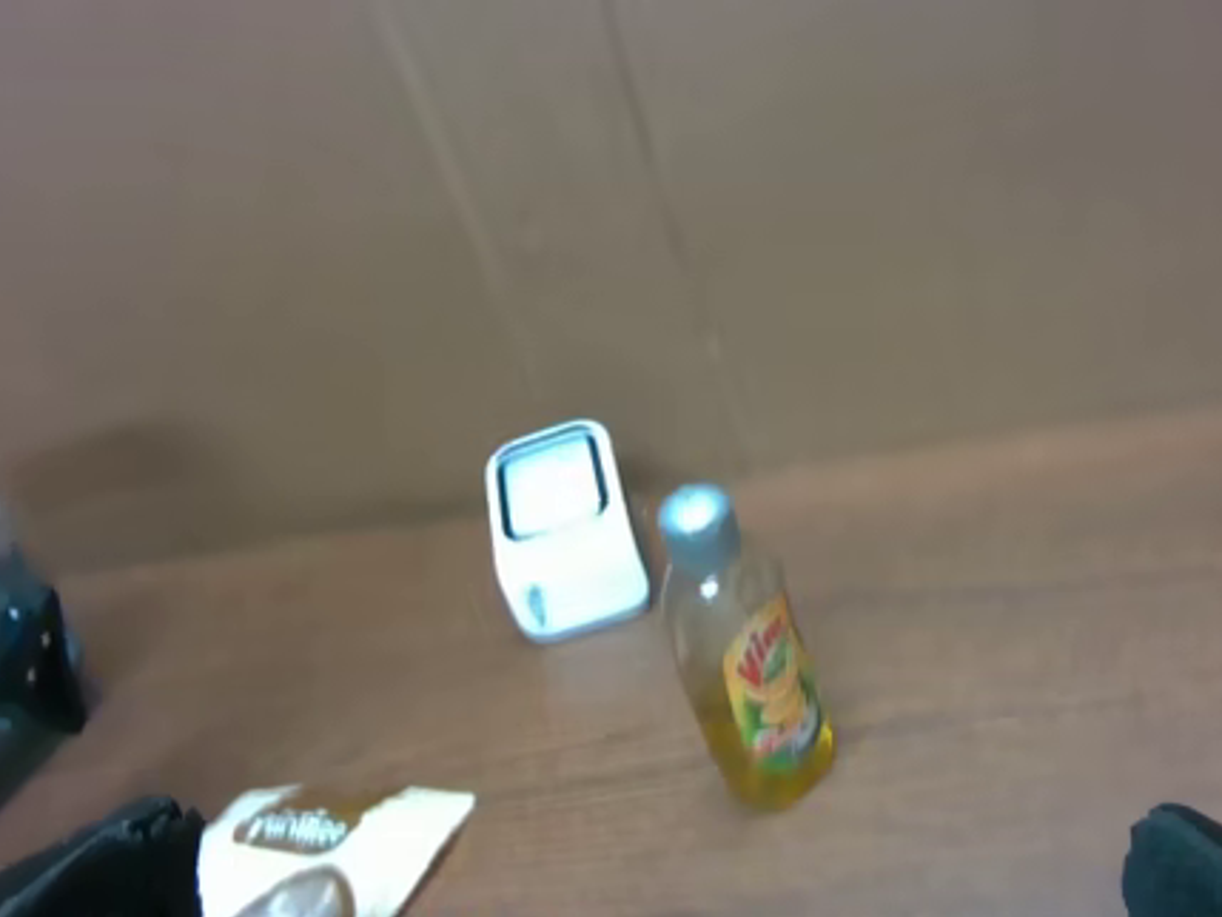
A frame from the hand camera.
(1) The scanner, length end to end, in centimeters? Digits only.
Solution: 14.2
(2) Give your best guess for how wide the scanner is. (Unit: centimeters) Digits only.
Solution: 9.0
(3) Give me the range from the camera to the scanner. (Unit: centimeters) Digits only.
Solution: 58.5
